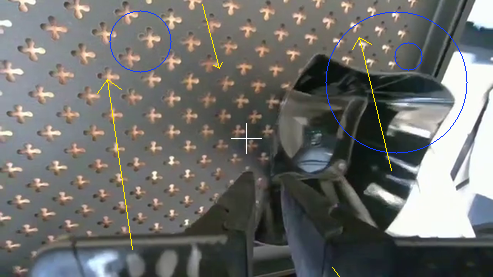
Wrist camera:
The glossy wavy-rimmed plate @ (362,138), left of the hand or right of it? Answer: Right
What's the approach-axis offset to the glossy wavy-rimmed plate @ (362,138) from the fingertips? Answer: 30 mm
